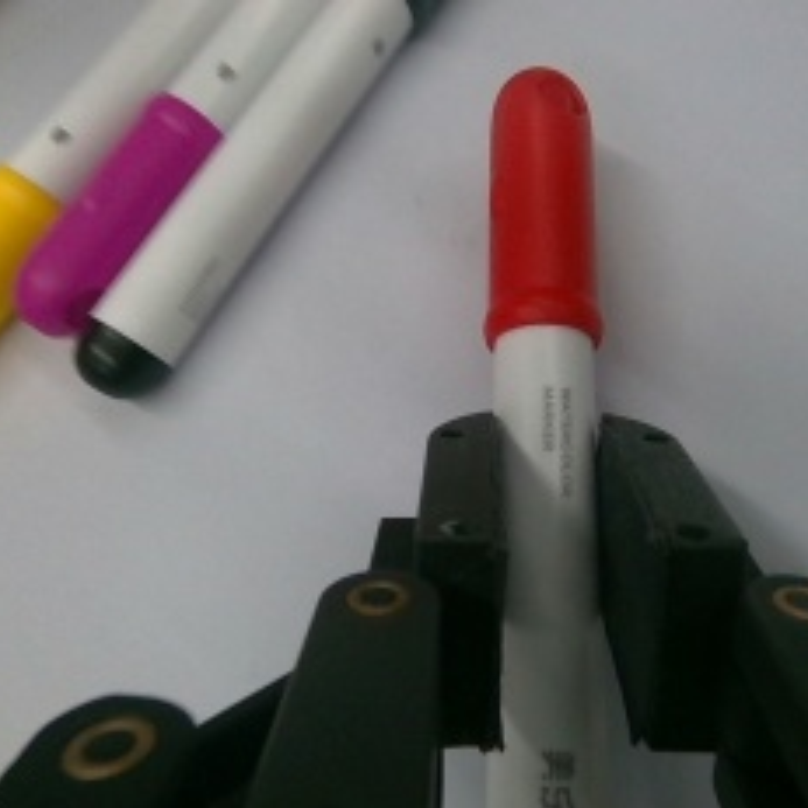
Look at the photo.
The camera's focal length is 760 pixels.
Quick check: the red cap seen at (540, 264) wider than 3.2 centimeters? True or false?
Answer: False.
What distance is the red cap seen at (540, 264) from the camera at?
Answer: 9.8 centimeters.
